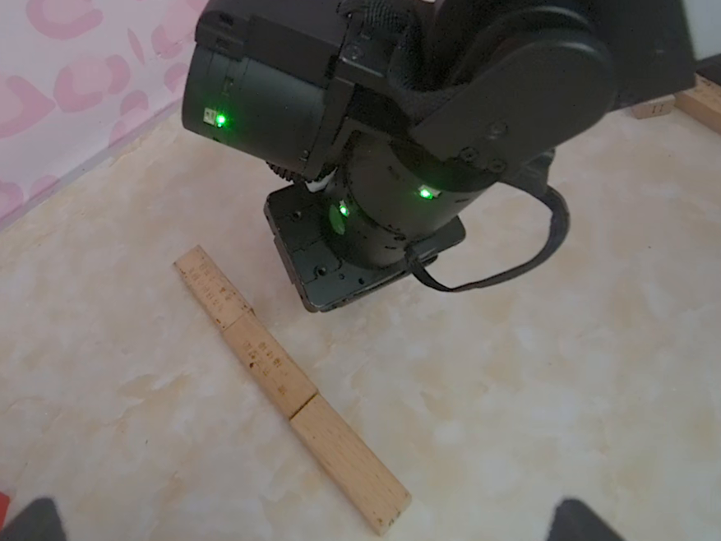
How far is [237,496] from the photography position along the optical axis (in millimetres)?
331

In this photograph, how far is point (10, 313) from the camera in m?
0.419

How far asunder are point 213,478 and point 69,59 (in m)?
0.367

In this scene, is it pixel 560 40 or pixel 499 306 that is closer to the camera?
pixel 560 40

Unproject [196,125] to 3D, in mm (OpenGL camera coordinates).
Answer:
(-58, 48, -184)

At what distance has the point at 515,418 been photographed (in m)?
0.339

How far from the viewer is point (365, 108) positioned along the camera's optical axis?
18.0 centimetres

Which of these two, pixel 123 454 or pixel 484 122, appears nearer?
pixel 484 122

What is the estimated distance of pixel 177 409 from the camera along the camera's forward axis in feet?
1.190

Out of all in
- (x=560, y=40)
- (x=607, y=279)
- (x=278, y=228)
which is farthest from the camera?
(x=607, y=279)

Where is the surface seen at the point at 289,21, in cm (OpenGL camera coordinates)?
(-2.3, 7.5, -17.0)

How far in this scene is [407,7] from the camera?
173 mm

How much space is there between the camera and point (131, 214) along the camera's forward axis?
0.461m

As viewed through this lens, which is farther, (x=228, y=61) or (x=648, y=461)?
(x=648, y=461)

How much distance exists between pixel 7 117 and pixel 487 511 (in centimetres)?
47.6

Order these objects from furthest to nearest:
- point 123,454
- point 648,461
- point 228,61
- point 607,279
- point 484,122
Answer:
point 607,279, point 123,454, point 648,461, point 228,61, point 484,122

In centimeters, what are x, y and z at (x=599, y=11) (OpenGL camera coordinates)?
(5.6, 5.8, -13.3)

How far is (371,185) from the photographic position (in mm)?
199

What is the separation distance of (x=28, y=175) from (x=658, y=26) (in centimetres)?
53.5

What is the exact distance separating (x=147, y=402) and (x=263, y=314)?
0.094 meters

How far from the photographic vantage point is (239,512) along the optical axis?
0.326 metres

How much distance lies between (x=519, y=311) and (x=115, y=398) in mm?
275

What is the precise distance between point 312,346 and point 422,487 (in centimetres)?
10.6
